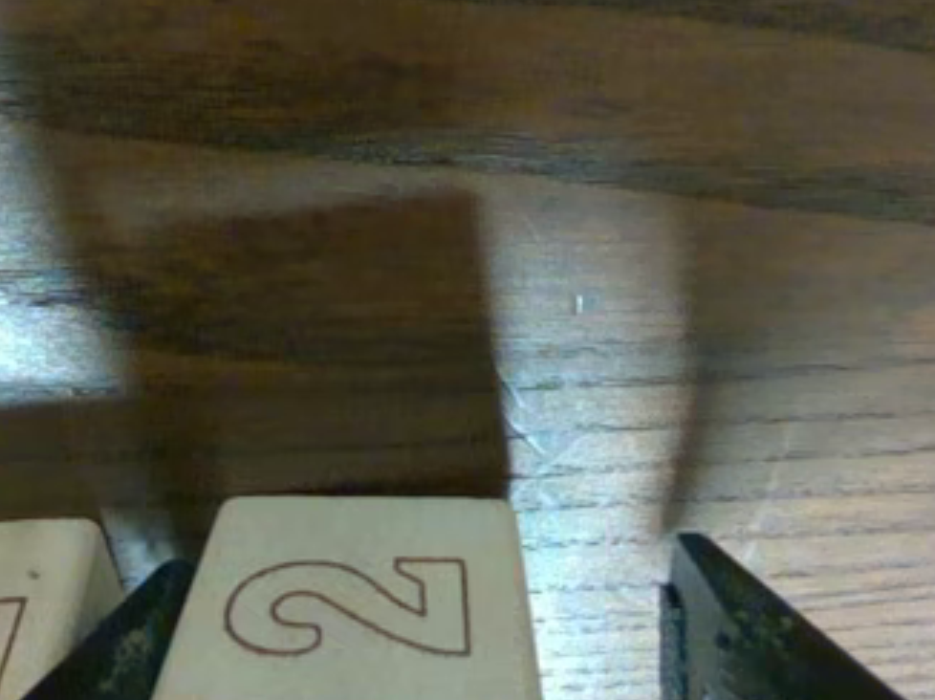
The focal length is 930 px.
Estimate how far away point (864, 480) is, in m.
0.10
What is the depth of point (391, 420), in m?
0.09
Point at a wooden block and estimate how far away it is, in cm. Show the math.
Location: (348, 692)
Endpoints: (170, 652), (534, 652)
Apparent size = 534 − 170 = 364 px
True size ≈ 2.9 cm
Depth = focal length × true size / apparent size = 930 × 2.9 / 364 = 7.4 cm
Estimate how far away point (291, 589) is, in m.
0.08
